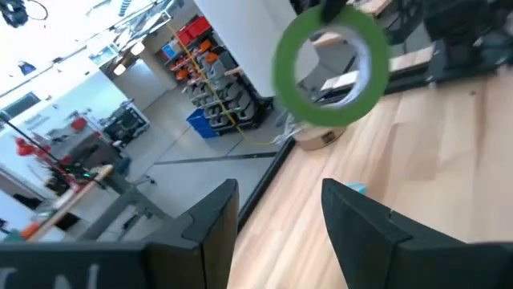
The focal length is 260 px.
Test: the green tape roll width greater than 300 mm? no
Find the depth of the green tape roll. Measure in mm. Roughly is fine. 265 mm
